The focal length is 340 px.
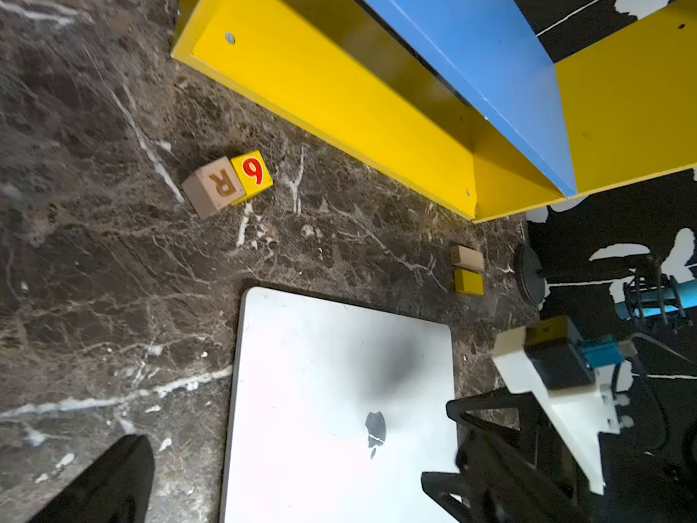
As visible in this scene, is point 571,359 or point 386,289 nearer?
point 571,359

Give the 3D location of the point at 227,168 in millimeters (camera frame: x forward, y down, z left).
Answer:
(244, -64, 91)

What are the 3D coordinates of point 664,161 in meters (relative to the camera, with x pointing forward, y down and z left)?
(0.450, -0.110, -0.363)

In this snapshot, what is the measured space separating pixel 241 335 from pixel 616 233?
819 mm

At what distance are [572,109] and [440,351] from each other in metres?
0.37

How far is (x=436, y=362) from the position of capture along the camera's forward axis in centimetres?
43.6

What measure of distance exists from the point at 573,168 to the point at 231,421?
52.5 centimetres

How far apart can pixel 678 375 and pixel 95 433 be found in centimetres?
88.1

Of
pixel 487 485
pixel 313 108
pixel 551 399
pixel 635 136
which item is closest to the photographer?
pixel 487 485

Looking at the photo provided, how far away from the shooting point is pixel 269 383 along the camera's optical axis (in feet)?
0.87

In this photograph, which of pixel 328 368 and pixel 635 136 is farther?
pixel 635 136

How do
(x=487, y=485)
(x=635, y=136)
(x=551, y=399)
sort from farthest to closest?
(x=635, y=136), (x=551, y=399), (x=487, y=485)

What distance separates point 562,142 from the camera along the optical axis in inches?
19.60

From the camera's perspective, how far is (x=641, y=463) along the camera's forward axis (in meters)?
0.22

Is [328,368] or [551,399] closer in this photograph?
[551,399]

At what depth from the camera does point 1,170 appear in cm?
17.1

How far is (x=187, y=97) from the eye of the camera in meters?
0.26

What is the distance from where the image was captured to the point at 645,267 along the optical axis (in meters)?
0.59

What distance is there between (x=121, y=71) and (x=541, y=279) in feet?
2.48

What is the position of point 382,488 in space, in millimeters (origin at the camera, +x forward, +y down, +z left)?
(347, 206, -30)

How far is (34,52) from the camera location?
0.621 feet

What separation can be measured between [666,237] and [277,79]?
78.5cm

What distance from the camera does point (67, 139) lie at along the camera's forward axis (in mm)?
196
